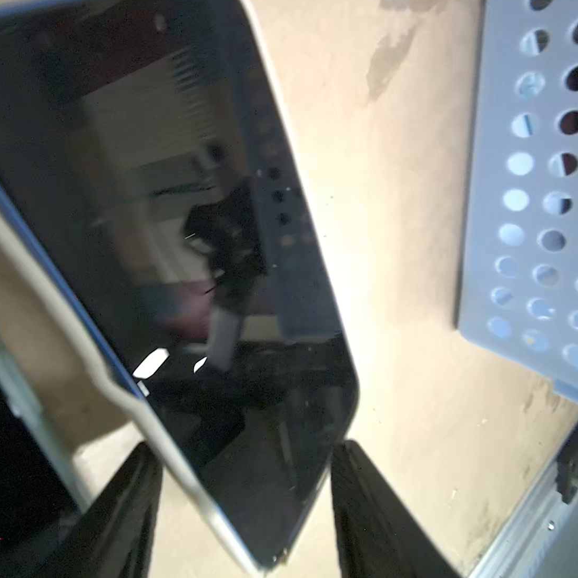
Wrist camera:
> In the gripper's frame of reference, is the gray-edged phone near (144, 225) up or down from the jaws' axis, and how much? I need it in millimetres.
It's 58 millimetres up.
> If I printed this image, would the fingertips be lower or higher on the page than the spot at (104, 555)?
The fingertips are higher in the image.
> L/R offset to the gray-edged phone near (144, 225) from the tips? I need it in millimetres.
I'd say 24 millimetres left.
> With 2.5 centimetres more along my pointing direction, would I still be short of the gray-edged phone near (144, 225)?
No.
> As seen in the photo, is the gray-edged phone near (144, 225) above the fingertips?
Yes.
